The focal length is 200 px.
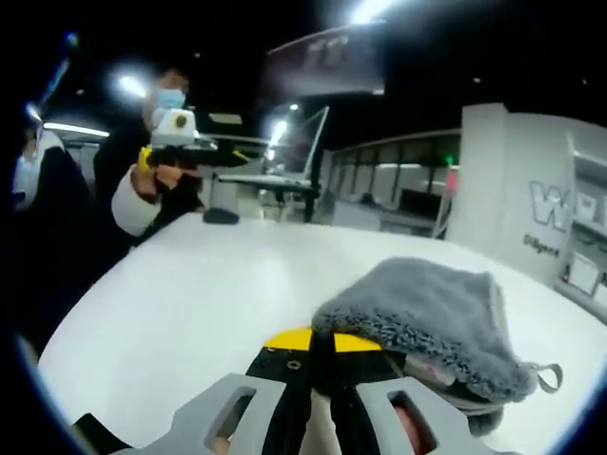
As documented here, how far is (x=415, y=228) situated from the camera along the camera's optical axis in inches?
92.39

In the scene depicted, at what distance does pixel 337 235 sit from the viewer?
0.619m

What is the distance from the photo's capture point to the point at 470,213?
196.7 cm

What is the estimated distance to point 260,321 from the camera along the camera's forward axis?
0.183 m

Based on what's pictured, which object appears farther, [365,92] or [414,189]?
[414,189]

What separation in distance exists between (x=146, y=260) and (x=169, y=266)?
4.7cm

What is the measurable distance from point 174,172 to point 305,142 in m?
0.454

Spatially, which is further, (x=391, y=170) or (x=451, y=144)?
(x=391, y=170)

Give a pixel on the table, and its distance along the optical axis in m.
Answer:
[190,294], 0.191 m

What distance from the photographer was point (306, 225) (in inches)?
27.58

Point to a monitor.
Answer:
[298,143]

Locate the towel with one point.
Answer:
[426,318]

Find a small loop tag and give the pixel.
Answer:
(547,377)

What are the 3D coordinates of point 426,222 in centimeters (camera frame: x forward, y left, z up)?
(237.0, -146.8, 17.5)

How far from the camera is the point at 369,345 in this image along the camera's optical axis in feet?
0.290

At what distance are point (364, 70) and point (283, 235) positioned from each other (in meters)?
0.550

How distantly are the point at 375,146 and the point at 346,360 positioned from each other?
17.415ft

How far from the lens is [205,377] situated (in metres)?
0.101

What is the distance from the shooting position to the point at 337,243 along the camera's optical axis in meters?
0.537

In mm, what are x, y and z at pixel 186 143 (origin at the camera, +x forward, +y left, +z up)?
(274, 226, 162)

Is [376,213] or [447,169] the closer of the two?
[376,213]
